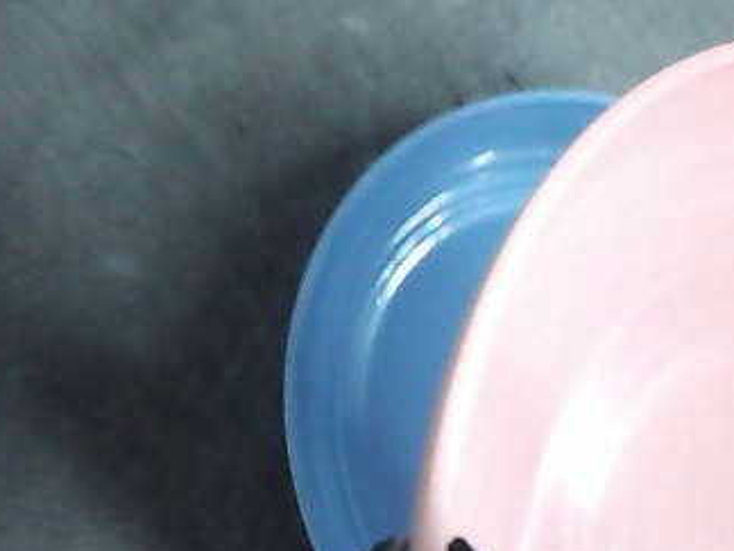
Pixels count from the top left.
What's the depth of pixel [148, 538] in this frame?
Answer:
25.7 centimetres
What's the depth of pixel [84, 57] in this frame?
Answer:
29.8 centimetres
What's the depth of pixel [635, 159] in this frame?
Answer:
14.9 centimetres
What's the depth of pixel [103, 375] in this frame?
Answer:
26.7 centimetres
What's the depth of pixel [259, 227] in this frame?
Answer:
29.6 centimetres
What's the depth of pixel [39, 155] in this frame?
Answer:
28.3 centimetres
